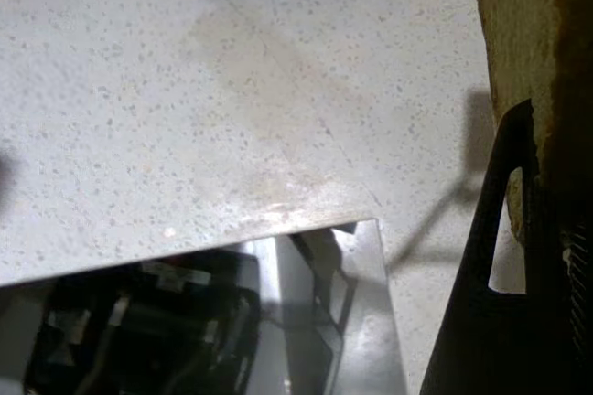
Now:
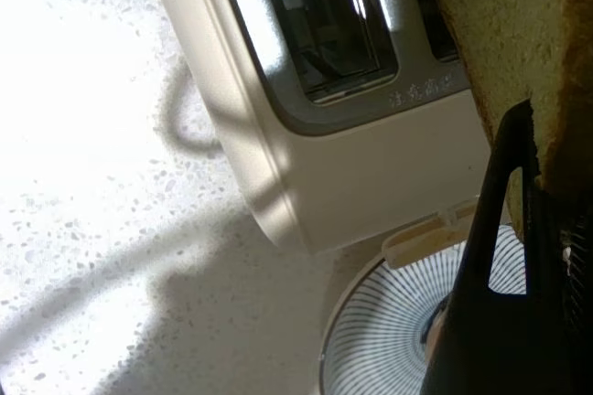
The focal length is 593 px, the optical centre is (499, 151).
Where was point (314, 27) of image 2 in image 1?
out of view
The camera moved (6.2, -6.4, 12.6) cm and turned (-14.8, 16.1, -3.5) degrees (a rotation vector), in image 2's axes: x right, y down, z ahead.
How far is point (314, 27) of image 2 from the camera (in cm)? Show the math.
Match in image 1: out of view, so can't triangulate
Depth by eye ~ 16.3 cm
